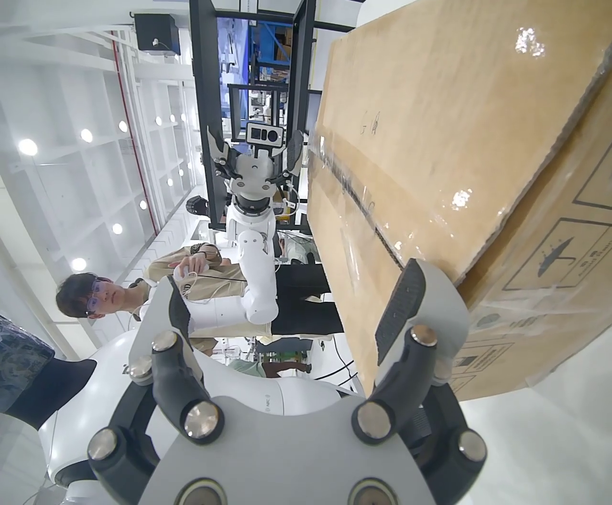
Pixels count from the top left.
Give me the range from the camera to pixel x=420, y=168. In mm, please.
103mm.
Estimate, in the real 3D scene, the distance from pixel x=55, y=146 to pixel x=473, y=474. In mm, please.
4686mm.
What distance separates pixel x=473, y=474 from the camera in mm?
55mm.
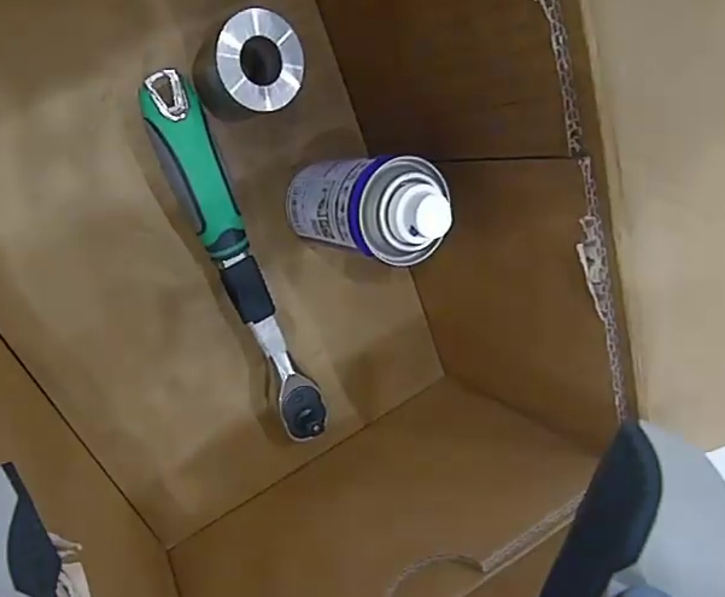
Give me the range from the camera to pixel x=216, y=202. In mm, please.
292mm.
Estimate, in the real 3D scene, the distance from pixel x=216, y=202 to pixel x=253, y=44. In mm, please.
72mm.
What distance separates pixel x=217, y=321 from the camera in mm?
325mm.
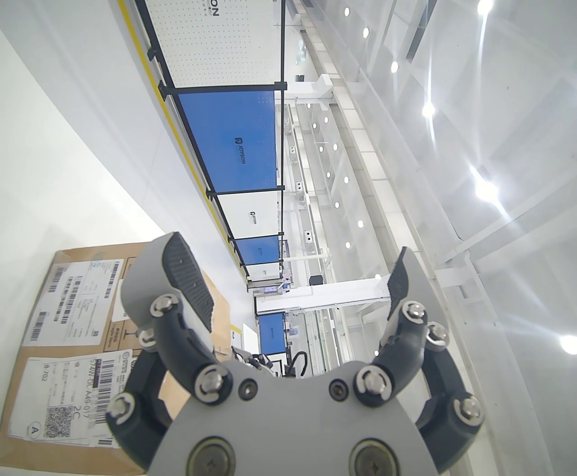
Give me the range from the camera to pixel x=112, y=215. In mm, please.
374mm.
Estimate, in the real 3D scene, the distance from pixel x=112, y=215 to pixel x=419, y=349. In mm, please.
486mm.
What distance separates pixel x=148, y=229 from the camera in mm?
486mm.
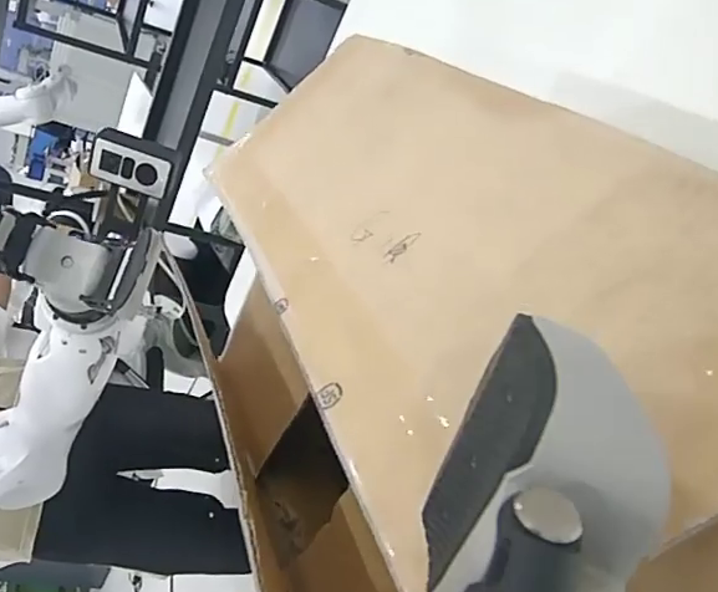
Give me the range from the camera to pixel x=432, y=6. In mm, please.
592mm.
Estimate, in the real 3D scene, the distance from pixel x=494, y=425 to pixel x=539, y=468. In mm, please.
11mm.
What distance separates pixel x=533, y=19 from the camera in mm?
473mm.
